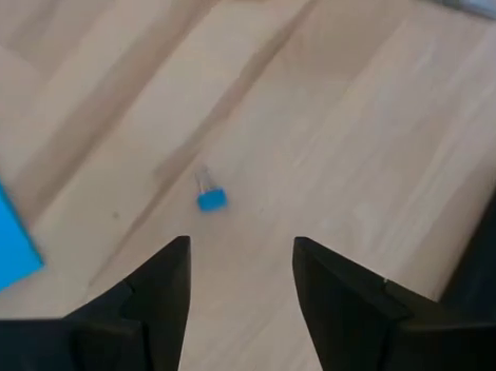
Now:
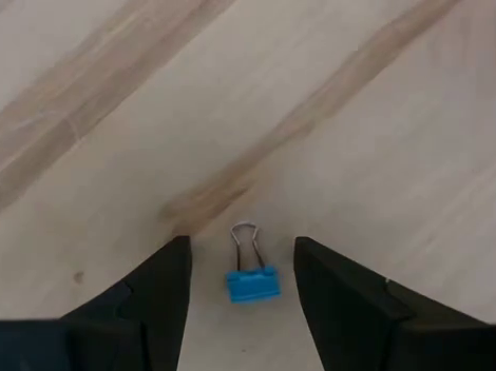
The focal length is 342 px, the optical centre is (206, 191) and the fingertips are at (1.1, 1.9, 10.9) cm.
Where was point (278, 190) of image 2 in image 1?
[214, 150]
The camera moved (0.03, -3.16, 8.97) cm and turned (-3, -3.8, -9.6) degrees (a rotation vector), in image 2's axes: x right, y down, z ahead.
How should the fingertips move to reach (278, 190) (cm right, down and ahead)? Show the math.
Match in image 1: (214, 150)
Lens distortion: small
With the camera's turn undone = (214, 150) rotated by (3, 3.8, 9.6) degrees = (245, 135)
Disparity in y = 135 - 190 = -55 px
Pixels from centre = 135 - 191 = -56 px
Depth = (focal length * move down - pixels from centre * move ahead) / disparity = (342 * (-3.16) - (-56) * 8.97) / (-55) = (-1080.72 - (-502.32)) / (-55) = -578.4 / (-55) = 10.5 cm
Right of the camera = (x - centre x) * depth / focal length = (278 - 206) * 10.5 / 342 = 2.2 cm
Down from the camera = (y - centre y) * depth / focal length = (190 - 191) * 10.5 / 342 = 0.0 cm
From the fingertips = (right, down, depth) - fingertips = (2.2, 0.0, 10.5) - (1.1, 1.9, 10.9) = (1.1, -1.9, -0.4) cm
Between the fingers? no
